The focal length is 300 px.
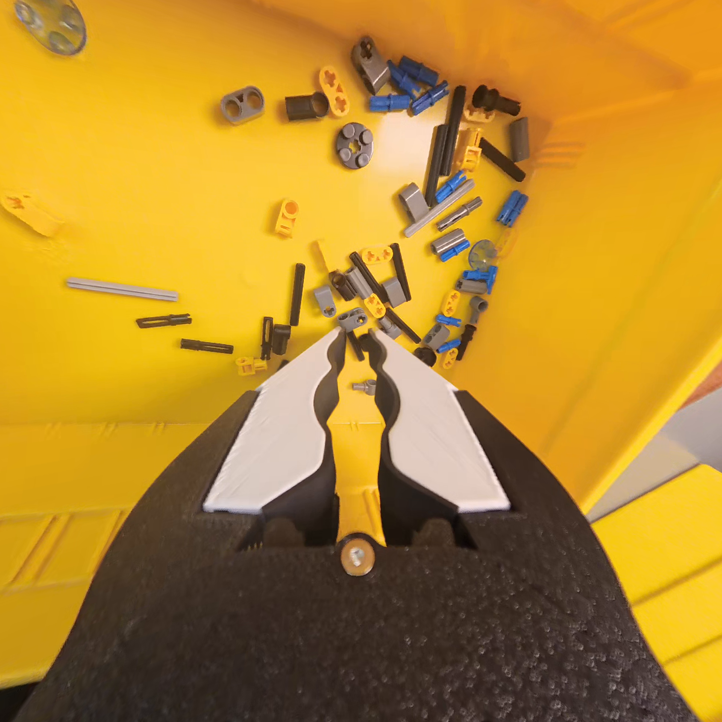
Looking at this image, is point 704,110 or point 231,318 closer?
point 704,110

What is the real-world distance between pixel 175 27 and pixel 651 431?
211mm

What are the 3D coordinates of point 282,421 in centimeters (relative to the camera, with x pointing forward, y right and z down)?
(8.3, -2.2, 1.7)

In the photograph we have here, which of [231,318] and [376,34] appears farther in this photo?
[231,318]

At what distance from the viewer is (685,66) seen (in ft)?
0.30

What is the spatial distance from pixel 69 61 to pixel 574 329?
0.671ft

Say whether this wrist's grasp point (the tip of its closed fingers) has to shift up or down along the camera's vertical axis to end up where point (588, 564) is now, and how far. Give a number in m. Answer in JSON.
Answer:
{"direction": "down", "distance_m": 0.051}

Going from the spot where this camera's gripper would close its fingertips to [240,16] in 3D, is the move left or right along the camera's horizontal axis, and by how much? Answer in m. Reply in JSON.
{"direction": "left", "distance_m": 0.040}

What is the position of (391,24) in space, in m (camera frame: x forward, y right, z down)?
(0.099, 0.010, -0.110)

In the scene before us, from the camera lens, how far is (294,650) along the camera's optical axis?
42mm

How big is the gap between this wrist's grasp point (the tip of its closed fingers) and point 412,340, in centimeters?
4.4

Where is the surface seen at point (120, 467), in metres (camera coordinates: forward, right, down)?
(0.148, -0.118, 0.052)

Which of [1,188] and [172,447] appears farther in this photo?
[172,447]

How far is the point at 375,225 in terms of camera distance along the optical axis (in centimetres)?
14.3

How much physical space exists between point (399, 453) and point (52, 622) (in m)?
0.14

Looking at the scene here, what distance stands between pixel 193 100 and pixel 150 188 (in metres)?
0.04

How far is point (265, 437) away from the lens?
0.08 metres

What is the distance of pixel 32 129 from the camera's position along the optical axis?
0.330 ft

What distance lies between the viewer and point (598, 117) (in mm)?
123

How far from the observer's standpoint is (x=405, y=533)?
0.15 meters

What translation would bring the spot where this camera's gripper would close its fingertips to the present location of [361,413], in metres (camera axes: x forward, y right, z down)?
(0.053, 0.001, 0.050)

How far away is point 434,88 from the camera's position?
0.393ft

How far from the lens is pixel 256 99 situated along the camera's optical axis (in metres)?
0.11

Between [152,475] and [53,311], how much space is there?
84 millimetres

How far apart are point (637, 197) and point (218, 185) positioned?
0.521 feet

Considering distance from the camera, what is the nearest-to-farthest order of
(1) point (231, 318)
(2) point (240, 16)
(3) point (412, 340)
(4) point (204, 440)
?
(4) point (204, 440), (2) point (240, 16), (1) point (231, 318), (3) point (412, 340)

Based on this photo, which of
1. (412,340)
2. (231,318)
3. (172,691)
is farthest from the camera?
(412,340)
